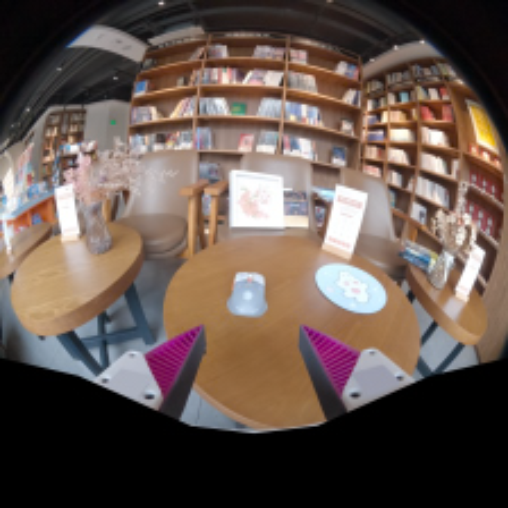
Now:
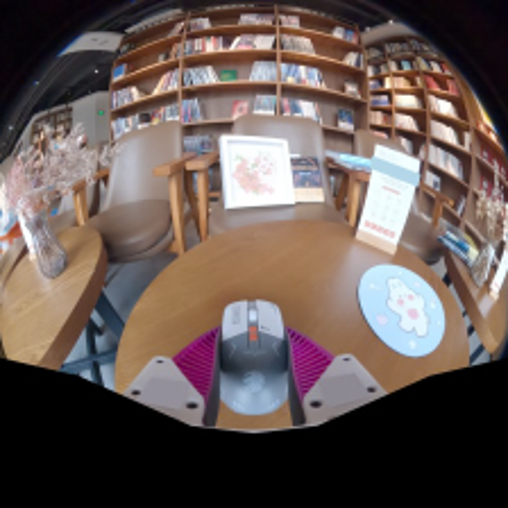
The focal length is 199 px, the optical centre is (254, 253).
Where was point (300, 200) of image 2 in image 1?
[289, 225]
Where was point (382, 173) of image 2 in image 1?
[340, 203]
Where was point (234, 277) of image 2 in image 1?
[239, 261]
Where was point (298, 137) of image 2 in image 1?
[292, 174]
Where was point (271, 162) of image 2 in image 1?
[268, 194]
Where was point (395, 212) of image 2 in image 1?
[350, 229]
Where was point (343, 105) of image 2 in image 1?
[338, 142]
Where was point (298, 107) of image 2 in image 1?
[297, 144]
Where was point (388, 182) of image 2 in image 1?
[344, 209]
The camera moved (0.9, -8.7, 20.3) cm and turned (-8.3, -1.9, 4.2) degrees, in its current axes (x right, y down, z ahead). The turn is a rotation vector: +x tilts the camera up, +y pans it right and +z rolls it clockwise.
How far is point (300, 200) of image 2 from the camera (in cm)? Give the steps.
In image 1: (289, 225)
Lens distortion: small
Without the rotation = (289, 225) rotated by (8.3, 1.9, -4.2) degrees = (294, 192)
Parallax in y = 192 - 200 = -8 px, too small to triangulate
Depth: about 80.0 cm
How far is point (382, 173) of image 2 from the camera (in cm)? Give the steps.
In image 1: (340, 203)
Lens distortion: too large to triangulate
Depth: about 31.3 cm
